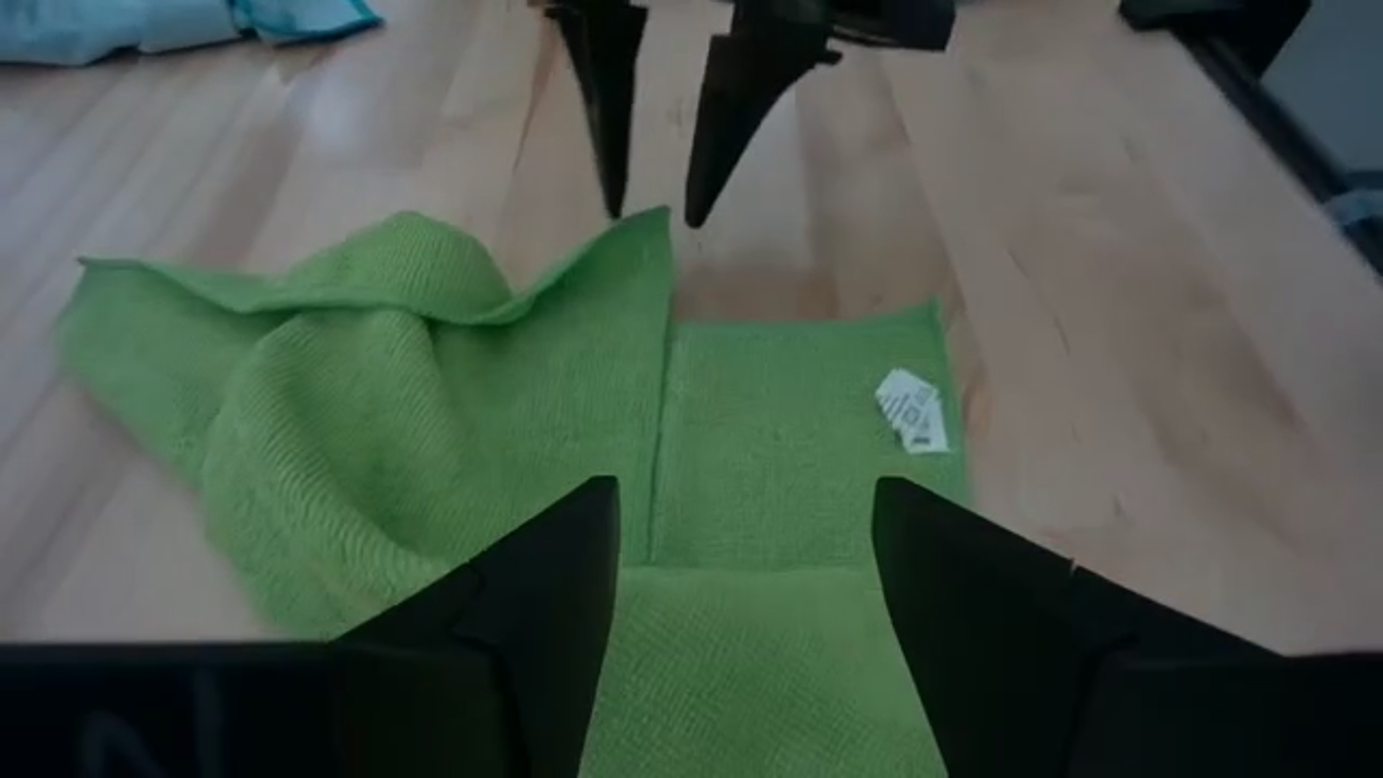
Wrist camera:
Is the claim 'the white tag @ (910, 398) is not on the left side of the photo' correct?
yes
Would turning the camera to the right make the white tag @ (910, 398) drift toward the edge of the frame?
no
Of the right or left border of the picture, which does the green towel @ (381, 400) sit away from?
right
